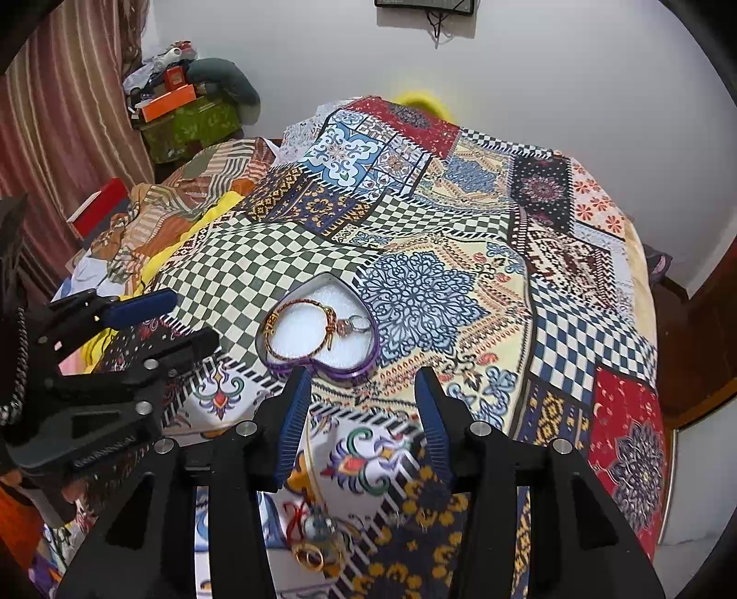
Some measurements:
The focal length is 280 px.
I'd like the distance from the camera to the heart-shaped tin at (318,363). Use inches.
about 8.1 inches
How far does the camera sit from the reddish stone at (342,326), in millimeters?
about 232 millimeters
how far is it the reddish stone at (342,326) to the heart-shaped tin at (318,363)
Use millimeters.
about 40 millimeters
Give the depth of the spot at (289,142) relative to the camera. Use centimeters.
about 49.8 centimeters
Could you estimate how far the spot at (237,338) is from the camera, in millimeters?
about 256 millimeters
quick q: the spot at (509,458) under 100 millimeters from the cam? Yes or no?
yes
